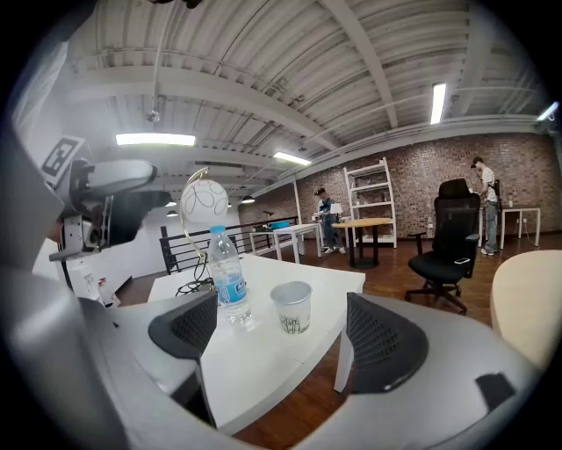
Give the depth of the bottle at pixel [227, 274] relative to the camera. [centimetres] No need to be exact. 23 centimetres
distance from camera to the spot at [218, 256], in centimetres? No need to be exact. 23 centimetres
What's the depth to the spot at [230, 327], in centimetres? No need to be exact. 25 centimetres
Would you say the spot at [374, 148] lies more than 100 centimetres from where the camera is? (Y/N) Y
